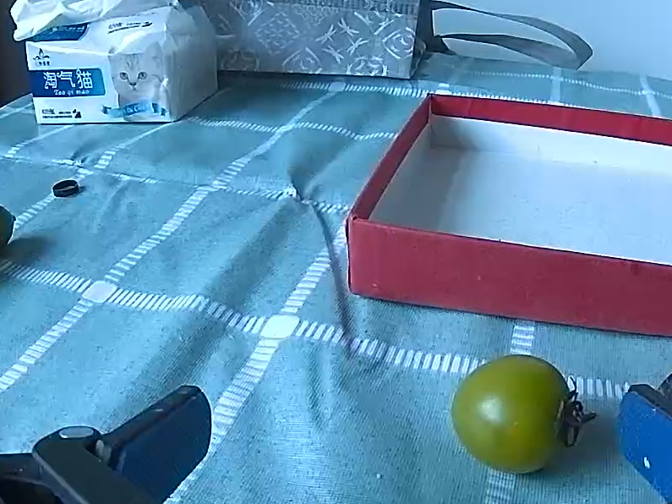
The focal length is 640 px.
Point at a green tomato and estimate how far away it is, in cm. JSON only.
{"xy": [510, 413], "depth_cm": 16.8}
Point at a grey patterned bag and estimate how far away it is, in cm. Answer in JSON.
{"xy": [310, 10], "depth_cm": 51.7}
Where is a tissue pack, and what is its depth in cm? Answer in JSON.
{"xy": [120, 69], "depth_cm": 41.1}
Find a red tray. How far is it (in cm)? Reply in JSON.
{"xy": [593, 287], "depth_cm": 23.0}
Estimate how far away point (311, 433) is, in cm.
18.9
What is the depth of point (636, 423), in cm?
12.4
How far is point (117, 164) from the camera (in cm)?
36.4
